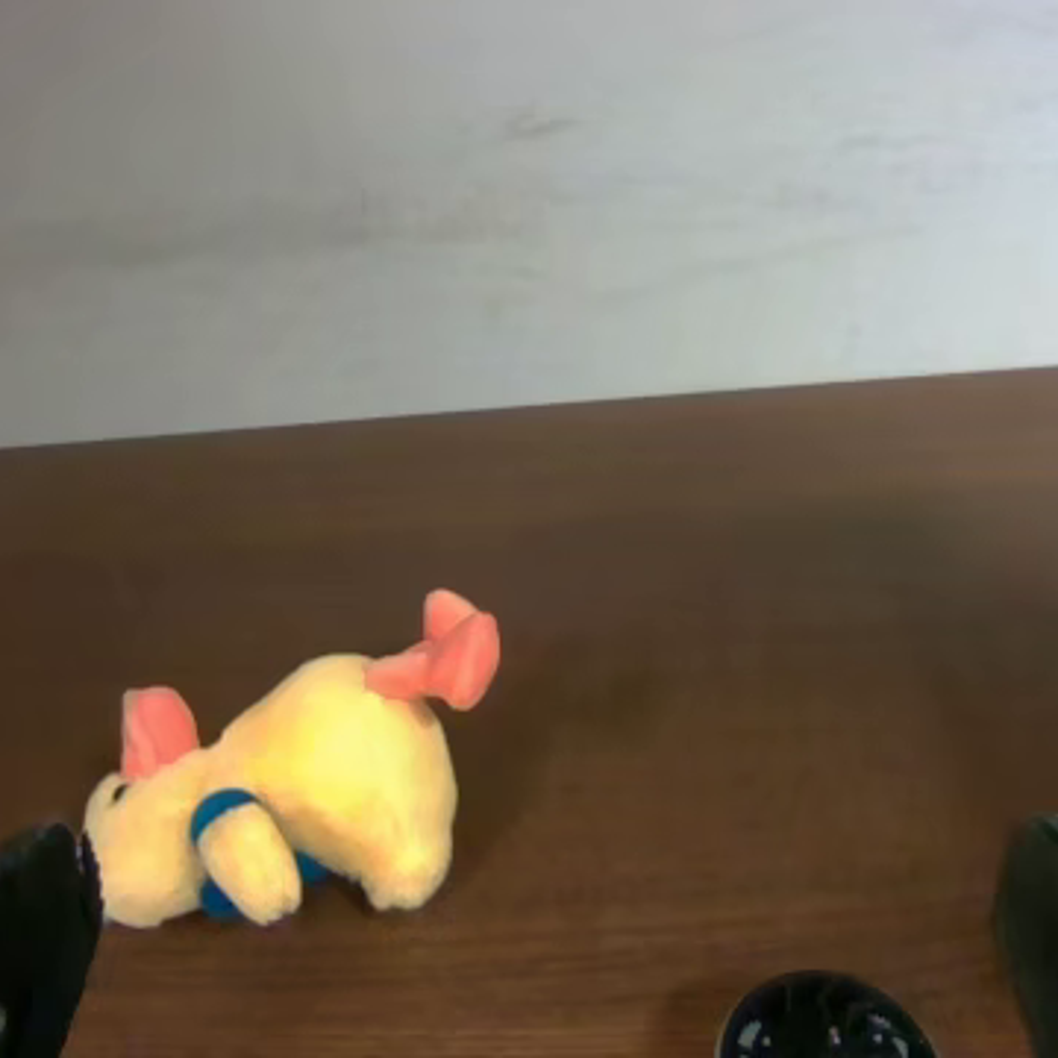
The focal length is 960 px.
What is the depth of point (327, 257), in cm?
58.2
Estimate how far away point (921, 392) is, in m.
0.58
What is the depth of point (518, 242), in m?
0.57
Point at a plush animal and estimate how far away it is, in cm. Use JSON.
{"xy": [318, 794], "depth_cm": 28.3}
